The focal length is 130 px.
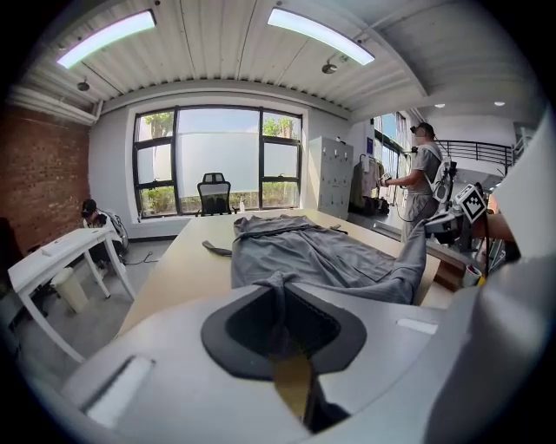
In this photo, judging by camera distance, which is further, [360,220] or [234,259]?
[360,220]

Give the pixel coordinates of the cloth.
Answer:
(280, 290)

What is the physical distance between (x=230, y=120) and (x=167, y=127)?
1.273m

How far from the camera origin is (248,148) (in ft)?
7.958

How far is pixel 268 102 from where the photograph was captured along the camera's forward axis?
2.040m

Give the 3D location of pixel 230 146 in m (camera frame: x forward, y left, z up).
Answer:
(2.312, 0.891, 1.451)

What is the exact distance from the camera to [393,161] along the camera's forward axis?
3981 mm

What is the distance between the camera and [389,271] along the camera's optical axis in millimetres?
309

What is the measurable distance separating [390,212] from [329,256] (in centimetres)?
464.4

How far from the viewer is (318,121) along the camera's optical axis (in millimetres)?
2379

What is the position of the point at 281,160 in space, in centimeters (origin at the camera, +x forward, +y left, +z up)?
(271.4, -13.0, 128.2)

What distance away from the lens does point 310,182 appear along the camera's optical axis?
2.535 m

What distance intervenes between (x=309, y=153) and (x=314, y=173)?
1.475 feet

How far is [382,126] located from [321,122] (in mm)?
3266

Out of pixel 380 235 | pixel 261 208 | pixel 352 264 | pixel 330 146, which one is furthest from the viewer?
pixel 261 208

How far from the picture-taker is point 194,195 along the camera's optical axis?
234.6cm

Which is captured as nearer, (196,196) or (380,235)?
(380,235)

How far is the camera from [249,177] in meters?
2.599
